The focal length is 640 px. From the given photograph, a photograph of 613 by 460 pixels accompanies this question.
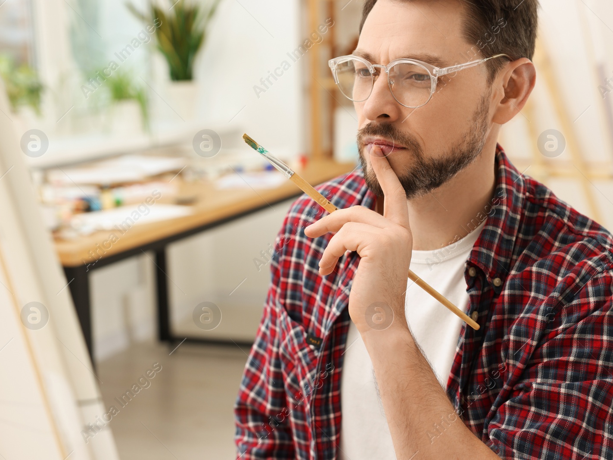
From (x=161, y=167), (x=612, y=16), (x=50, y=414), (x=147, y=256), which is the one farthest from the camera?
(x=147, y=256)

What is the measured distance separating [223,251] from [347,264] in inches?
123

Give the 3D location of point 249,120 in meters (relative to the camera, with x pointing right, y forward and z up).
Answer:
(-0.36, 4.09, 0.70)

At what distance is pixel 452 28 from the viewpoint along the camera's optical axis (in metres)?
0.96

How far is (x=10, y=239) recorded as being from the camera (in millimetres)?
1117

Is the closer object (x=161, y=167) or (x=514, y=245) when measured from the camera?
(x=514, y=245)

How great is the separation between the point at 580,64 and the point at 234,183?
59.3 inches

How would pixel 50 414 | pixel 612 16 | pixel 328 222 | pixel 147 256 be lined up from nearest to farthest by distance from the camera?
pixel 328 222, pixel 50 414, pixel 612 16, pixel 147 256

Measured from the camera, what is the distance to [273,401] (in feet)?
3.67

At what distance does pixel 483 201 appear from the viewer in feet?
3.54

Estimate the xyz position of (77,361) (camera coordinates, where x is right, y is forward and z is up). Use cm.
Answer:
(-44, 123, -25)

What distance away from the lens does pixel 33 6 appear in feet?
10.1

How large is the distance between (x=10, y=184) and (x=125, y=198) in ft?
4.61

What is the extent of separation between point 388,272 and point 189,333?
2.88m

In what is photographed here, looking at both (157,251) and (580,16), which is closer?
(580,16)

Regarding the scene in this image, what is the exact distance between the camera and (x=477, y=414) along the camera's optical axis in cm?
96

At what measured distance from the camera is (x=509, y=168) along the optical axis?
110 cm

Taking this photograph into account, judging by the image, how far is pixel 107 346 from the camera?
334 cm

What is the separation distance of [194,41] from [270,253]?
4.41ft

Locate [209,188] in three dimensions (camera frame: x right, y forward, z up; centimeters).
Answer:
(-43, 284, 18)

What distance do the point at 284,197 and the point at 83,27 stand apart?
57.9 inches

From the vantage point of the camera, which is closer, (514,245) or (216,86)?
(514,245)

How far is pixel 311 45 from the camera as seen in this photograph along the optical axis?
397 cm
